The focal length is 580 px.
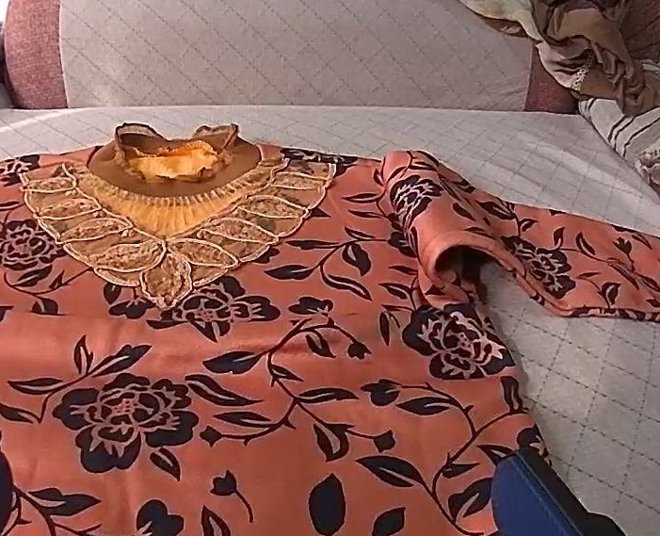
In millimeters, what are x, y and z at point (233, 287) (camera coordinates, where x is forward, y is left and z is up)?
(385, 65, -13)

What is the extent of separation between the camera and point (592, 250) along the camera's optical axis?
471 mm

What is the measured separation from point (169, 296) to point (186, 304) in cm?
1.3

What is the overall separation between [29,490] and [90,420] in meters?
0.053

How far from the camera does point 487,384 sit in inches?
13.50

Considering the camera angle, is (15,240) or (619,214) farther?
(619,214)

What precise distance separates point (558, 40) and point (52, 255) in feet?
2.280

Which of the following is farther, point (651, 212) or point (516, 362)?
point (651, 212)

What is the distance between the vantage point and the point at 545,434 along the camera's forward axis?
1.063ft

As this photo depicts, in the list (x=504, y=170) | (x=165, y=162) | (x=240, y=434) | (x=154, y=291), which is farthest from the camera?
(x=504, y=170)

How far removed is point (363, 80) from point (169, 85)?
25.6 cm

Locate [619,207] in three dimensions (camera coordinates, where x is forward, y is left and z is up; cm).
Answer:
(56.2, -31.3, 6.3)

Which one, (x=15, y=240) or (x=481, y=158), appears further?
(x=481, y=158)

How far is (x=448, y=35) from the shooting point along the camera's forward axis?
2.404ft

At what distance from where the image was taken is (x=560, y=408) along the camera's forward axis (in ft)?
1.116

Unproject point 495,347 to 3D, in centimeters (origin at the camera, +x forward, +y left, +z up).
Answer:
(37.0, -11.1, -5.2)

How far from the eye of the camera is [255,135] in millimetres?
632

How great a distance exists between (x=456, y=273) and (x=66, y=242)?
11.36 inches

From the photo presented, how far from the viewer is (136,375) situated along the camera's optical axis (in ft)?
1.030

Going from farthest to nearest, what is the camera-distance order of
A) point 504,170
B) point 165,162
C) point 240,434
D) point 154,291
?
point 504,170 → point 165,162 → point 154,291 → point 240,434

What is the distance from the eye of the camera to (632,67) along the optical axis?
2.172 feet

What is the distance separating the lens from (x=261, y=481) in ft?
0.899

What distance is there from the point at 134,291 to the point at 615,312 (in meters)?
0.363
